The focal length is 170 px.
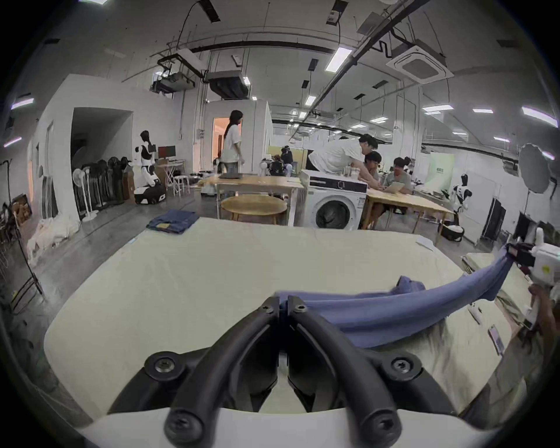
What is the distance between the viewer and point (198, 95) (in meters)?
4.050

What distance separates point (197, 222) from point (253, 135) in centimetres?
547.5

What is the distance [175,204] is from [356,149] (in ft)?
10.506

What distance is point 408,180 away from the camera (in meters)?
2.021

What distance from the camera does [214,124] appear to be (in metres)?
5.110

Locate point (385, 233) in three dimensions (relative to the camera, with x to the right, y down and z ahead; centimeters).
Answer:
(74.5, 6.5, 102.4)

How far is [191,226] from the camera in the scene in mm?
852

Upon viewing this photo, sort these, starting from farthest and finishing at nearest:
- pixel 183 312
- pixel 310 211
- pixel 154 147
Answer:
pixel 154 147, pixel 310 211, pixel 183 312

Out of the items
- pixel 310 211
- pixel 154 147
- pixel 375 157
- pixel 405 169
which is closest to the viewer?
pixel 310 211

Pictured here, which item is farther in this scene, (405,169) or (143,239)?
(405,169)

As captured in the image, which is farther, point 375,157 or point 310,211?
point 375,157

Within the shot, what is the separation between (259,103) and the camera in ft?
15.948

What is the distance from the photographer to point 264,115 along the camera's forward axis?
508.3cm

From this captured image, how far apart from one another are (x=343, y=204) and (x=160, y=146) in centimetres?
536.8

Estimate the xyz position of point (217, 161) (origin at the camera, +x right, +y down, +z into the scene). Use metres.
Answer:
(-1.279, -1.279, 3.073)

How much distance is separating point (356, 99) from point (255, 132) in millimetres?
5821

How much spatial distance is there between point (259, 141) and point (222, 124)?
1654 millimetres

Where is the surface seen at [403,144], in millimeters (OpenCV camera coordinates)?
(4697, -3068, 4711)

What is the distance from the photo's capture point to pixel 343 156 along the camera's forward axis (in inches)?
66.40

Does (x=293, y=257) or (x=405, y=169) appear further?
(x=405, y=169)

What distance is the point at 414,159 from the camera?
15.635 ft

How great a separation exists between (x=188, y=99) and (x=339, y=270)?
21.238ft

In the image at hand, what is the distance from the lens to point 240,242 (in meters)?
0.772
